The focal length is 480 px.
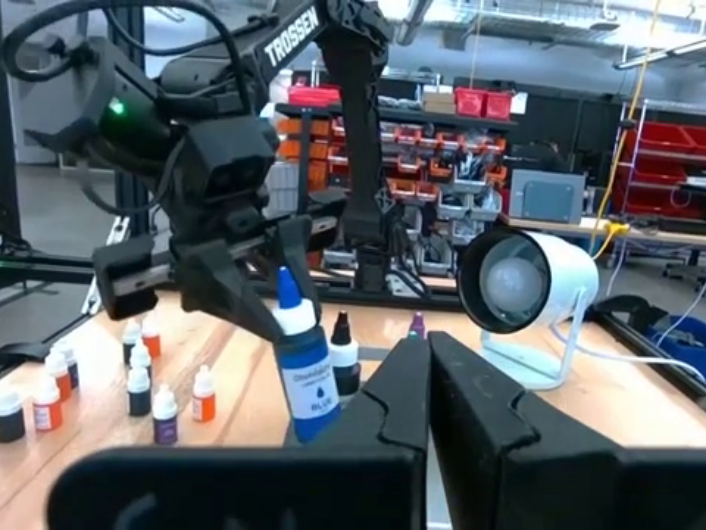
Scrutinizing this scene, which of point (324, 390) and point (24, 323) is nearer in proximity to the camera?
point (324, 390)

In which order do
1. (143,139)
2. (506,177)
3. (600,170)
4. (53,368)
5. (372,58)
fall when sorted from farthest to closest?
(600,170), (506,177), (372,58), (53,368), (143,139)

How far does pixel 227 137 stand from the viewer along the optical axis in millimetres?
314

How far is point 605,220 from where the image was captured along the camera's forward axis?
7.541 ft

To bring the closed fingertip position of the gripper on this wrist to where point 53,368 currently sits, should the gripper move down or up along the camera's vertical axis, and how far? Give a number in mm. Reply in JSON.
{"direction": "down", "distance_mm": 72}

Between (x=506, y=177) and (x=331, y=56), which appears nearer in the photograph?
(x=331, y=56)

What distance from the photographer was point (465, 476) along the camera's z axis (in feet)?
0.235

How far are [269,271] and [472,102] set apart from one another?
207.2 centimetres

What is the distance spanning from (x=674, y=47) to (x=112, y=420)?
519.4cm

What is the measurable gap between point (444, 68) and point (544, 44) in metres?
0.951

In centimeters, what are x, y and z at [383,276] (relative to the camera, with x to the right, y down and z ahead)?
(4.8, 1.7, 74.2)

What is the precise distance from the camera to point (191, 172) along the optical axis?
12.45 inches

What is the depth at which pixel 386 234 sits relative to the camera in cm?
71.4

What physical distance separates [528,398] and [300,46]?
1.592 ft

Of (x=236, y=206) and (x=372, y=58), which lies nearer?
(x=236, y=206)

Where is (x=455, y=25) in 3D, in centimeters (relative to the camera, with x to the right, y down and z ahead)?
(95.2, -221.8, 437.5)

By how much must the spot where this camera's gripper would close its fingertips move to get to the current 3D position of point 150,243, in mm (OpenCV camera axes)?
(-142, -32, 195)

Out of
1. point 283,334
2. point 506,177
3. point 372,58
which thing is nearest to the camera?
point 283,334

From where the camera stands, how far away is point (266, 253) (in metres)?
0.356

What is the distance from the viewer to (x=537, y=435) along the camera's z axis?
0.193 feet

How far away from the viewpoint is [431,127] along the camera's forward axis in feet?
7.285

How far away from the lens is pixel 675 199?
11.790ft

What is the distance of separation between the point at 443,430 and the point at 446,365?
1.1 cm

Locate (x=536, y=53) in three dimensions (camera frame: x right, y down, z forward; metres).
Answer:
(1.718, -1.977, 4.368)

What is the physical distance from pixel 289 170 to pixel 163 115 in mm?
2392

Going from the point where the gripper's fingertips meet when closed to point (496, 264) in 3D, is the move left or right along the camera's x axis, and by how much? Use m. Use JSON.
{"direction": "right", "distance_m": 0.142}

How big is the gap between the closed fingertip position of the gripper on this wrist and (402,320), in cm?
58.6
